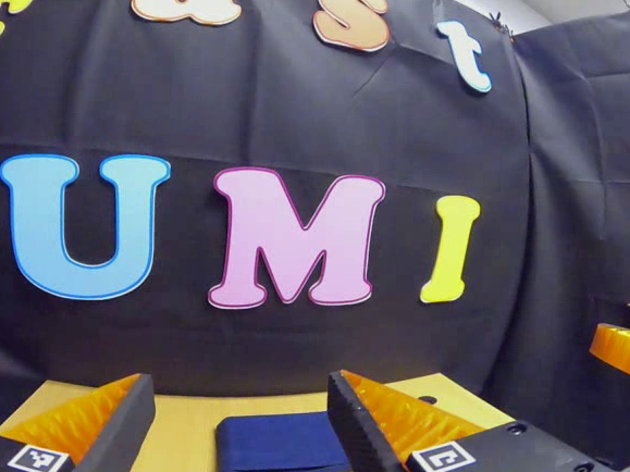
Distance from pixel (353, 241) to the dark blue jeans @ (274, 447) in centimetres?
49.7 centimeters
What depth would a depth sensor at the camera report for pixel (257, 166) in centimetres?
64.9 centimeters
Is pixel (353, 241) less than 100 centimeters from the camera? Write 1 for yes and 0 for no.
1
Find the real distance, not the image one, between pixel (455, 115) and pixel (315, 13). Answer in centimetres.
47.0 centimeters
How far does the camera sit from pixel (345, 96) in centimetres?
71.9 centimeters
